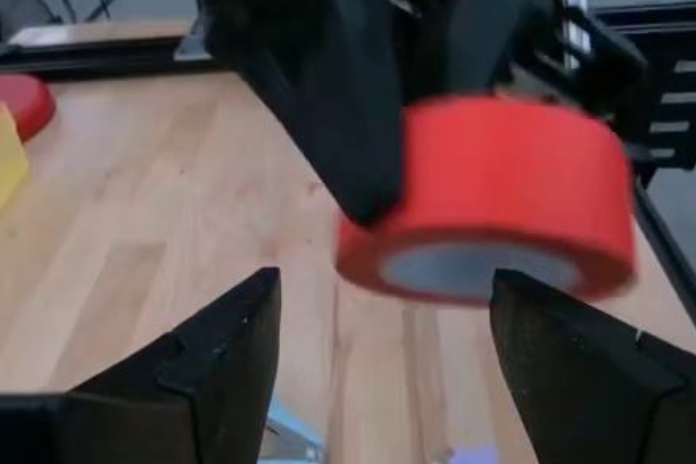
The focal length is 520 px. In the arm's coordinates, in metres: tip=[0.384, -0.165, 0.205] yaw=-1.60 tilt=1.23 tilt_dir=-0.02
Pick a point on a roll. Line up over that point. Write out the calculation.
Roll: pixel (482, 201)
Where the gripper would land: (382, 284)
Error right in the picture: about 0.015 m
Error up in the picture: about -0.010 m, ignoring height (the point only appears above the landing spot because of the viewpoint)
Picture right, in the arm's axes = (cos(yaw), sin(yaw)) = (cos(-1.60), sin(-1.60)) = (-0.029, -1.000)
Picture up, in the arm's axes = (-sin(yaw), cos(yaw)) = (1.000, -0.029)
Move = error right * picture right + error up * picture up = 0.015 * (-0.029, -1.000) + (-0.010) * (1.000, -0.029) = (-0.010, -0.015) m
Target = tip + move = (0.384, -0.165) + (-0.010, -0.015) = (0.374, -0.180) m
Length of the move = sqrt((-0.010)^2 + (-0.015)^2) = 0.018 m
Lined up to begin with (within 0.02 m)? 0.018 < 0.02, so yes
